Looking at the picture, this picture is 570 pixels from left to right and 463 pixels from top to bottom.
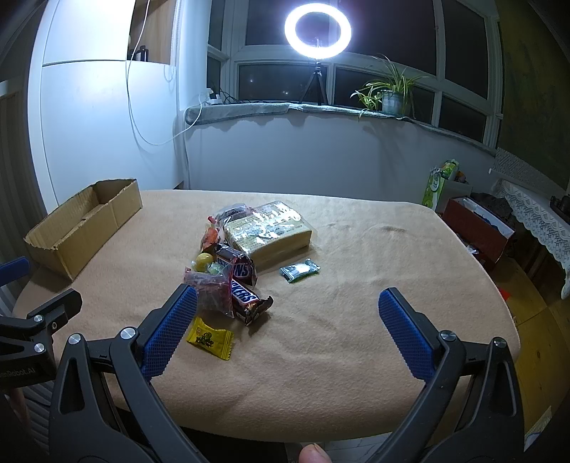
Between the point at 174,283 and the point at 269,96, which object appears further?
the point at 269,96

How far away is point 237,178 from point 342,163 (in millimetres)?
433

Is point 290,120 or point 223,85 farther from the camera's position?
point 223,85

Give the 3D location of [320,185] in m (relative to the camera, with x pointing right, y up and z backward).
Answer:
(0.138, 0.162, -0.879)

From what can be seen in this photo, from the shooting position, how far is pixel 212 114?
2.465 ft

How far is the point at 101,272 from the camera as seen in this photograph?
9.19 inches

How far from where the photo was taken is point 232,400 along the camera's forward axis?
133mm

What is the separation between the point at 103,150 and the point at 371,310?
67.6cm

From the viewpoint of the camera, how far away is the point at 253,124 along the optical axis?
2.539 ft

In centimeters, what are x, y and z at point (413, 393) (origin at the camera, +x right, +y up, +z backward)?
(11.5, -15.2, -12.9)

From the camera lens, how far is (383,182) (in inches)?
34.00

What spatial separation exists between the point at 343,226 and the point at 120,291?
1.179ft

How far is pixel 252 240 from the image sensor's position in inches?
10.94

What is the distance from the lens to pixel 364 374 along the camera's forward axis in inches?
6.11

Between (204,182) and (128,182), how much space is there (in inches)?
20.60

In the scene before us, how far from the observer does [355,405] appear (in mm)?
130

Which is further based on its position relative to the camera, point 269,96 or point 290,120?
point 269,96
